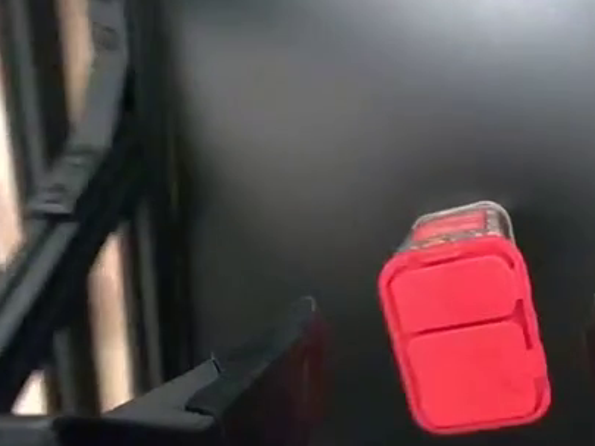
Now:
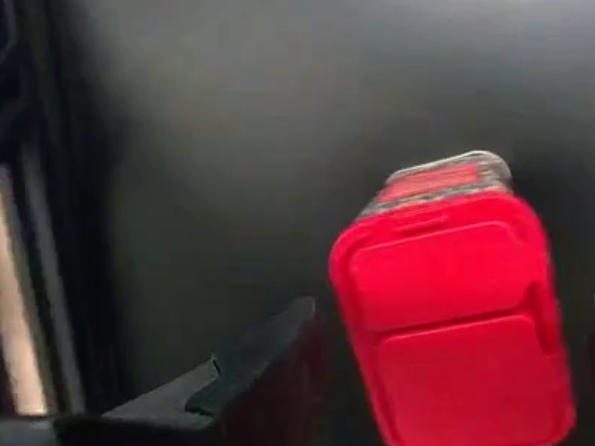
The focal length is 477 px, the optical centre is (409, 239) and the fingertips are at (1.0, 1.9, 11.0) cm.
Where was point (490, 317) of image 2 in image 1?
[488, 323]
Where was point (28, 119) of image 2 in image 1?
[144, 181]
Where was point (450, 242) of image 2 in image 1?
[461, 270]
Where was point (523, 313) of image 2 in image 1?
[513, 320]
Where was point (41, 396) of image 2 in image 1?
[130, 393]
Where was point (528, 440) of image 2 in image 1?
[518, 415]
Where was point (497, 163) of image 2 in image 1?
[498, 211]
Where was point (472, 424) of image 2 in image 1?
[477, 403]
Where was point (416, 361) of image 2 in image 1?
[437, 354]
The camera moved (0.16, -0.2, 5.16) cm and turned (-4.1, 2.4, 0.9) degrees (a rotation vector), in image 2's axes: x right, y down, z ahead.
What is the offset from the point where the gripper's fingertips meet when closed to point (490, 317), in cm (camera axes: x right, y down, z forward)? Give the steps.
In image 1: (488, 323)
Lens distortion: small
With the camera's turn undone = (488, 323) rotated by (4.1, -2.4, -0.9) degrees = (468, 287)
Shift in y = 287 - 317 = -30 px
Pixels from centre = 287 - 239 = 48 px
Depth = (focal length * move down - pixels from centre * move ahead) / shift = (477 * (-0.2) - 48 * 5.16) / (-30) = (-95.4 - 247.68) / (-30) = -343.08 / (-30) = 11.4 cm
Right of the camera = (x - centre x) * depth / focal length = (490 - 409) * 11.4 / 477 = 1.9 cm
Down from the camera = (y - centre y) * depth / focal length = (317 - 239) * 11.4 / 477 = 1.9 cm
From the fingertips = (right, down, depth) - fingertips = (1.9, 1.9, 11.4) - (1.0, 1.9, 11.0) = (0.9, 0.0, 0.4) cm
Between the fingers? yes
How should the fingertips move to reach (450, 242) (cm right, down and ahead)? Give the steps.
In image 1: (461, 270)
Lens distortion: small
With the camera's turn undone = (461, 270) rotated by (4.1, -2.4, -0.9) degrees = (441, 235)
Shift in x = 441 - 450 = -9 px, too small to triangulate
Depth by eye ≈ 10.9 cm
Right of the camera = (x - centre x) * depth / focal length = (450 - 409) * 10.9 / 477 = 0.9 cm
Down from the camera = (y - centre y) * depth / focal length = (242 - 239) * 10.9 / 477 = 0.1 cm
From the fingertips = (right, down, depth) - fingertips = (0.9, 0.1, 10.9) - (1.0, 1.9, 11.0) = (-0.1, -1.8, -0.1) cm
Between the fingers? maybe
